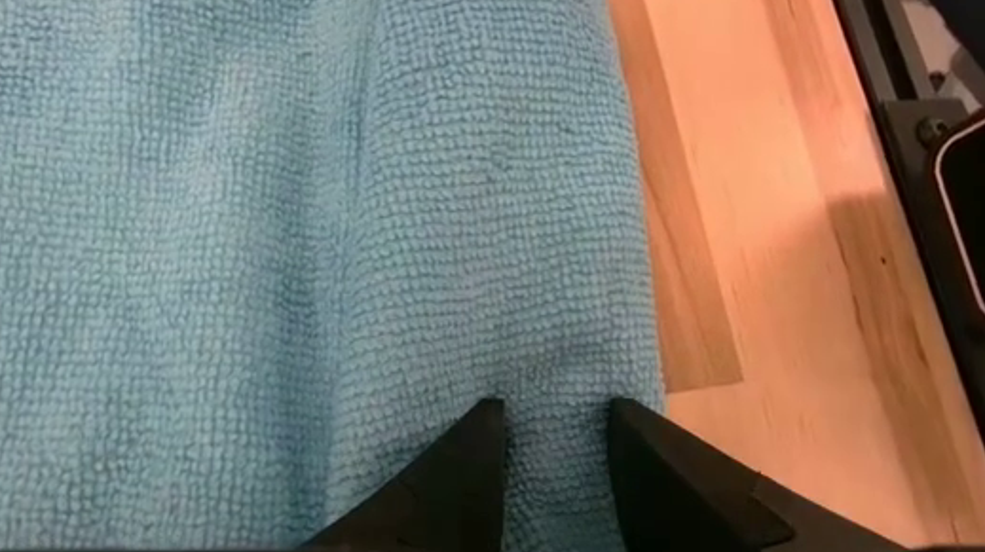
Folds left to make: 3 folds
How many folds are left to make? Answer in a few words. 3 folds
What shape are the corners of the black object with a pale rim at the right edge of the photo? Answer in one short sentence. Its corners are rounded.
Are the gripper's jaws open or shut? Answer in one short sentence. The gripper's jaws are open.
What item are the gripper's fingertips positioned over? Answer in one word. Towel
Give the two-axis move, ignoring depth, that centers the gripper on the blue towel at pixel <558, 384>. right by 0.1cm, then up by 0.9cm
